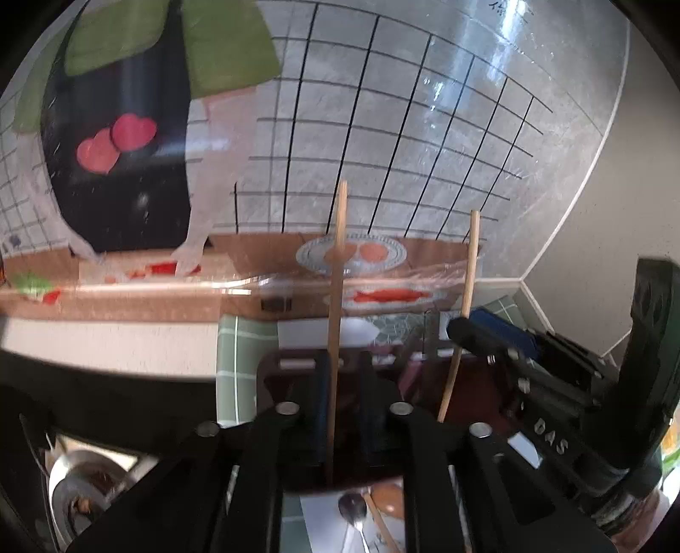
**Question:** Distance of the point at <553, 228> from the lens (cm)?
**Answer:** Depth: 29.2 cm.

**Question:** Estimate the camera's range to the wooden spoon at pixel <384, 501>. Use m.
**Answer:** I'd say 0.179 m.

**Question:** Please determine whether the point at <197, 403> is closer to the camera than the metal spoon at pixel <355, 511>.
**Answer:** No.

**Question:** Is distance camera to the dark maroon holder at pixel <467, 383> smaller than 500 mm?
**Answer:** Yes.

